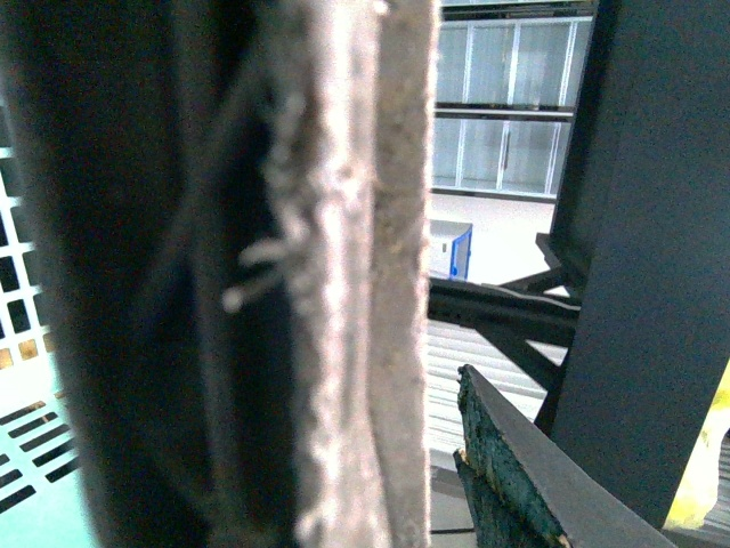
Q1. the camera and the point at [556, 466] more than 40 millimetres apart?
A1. yes

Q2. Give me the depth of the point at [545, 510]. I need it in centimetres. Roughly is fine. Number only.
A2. 7

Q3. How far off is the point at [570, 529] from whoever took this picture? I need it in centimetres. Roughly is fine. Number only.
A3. 6

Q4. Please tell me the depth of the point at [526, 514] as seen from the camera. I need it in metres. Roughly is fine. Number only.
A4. 0.07

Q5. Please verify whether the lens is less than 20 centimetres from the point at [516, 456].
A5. yes

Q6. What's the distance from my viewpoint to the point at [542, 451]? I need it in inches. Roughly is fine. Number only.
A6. 3

